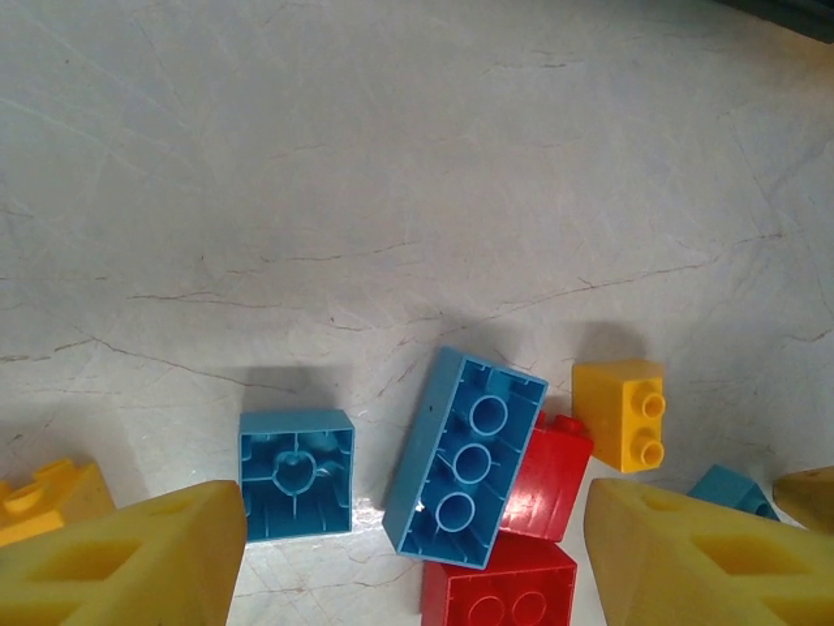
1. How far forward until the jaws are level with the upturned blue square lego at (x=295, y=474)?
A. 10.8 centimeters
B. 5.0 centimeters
B
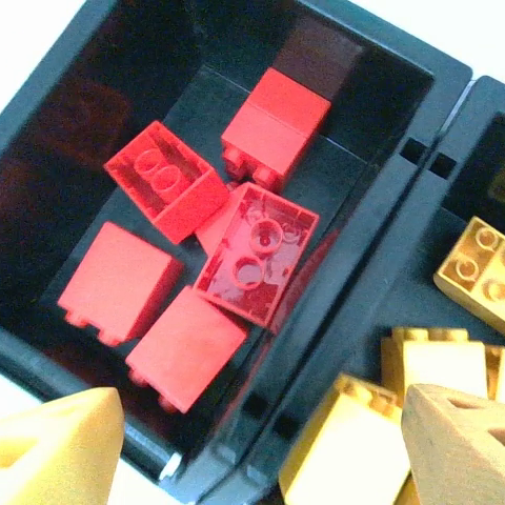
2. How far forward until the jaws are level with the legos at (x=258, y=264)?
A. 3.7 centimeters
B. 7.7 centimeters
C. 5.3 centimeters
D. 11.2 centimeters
B
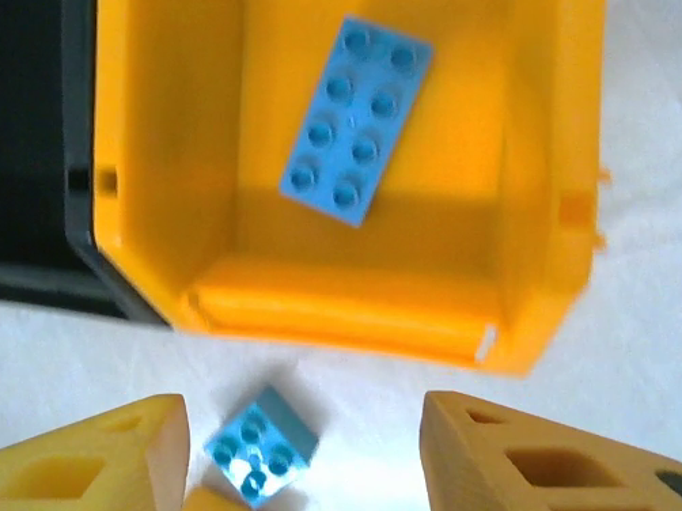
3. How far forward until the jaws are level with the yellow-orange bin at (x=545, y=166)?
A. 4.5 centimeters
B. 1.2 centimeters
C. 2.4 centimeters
A
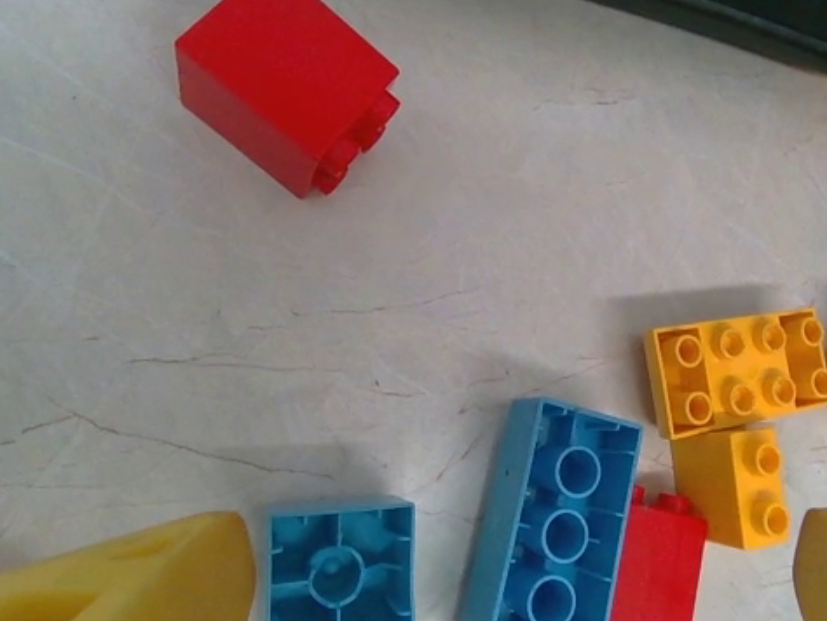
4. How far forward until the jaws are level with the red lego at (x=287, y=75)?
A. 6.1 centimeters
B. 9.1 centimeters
B
